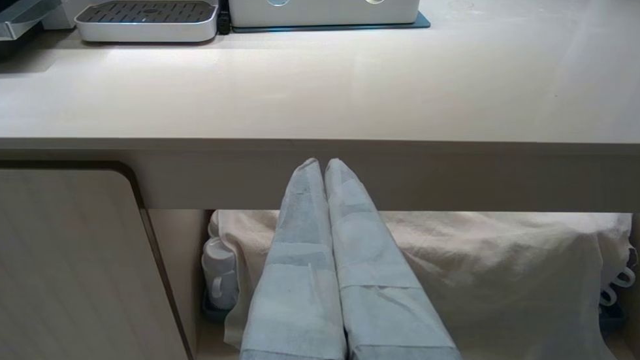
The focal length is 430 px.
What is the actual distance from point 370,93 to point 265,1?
229 mm

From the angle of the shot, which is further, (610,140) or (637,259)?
(637,259)

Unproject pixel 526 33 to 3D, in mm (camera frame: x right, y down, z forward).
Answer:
(303, -215, 661)

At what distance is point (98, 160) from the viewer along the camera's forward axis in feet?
1.39

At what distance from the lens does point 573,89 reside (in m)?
0.53

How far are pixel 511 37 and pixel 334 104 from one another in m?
0.34

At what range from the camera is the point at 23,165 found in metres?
0.42

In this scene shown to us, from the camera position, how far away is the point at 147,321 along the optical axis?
608mm

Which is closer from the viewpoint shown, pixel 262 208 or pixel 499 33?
pixel 262 208

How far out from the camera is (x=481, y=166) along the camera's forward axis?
451mm

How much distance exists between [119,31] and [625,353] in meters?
1.00

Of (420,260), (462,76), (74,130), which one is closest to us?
(74,130)

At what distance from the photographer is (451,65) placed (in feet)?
1.84

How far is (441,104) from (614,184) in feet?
0.66

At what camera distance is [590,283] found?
748 millimetres

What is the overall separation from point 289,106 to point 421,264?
409mm

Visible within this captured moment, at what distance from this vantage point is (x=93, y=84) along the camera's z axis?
483 millimetres

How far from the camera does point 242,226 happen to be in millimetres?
748

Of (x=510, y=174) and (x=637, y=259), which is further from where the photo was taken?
(x=637, y=259)

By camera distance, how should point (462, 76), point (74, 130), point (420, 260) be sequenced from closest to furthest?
point (74, 130)
point (462, 76)
point (420, 260)

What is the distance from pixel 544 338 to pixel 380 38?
0.59 m

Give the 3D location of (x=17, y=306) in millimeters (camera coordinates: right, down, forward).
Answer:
(-441, 184, 575)

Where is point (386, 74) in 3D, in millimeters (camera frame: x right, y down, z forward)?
(79, -128, 535)
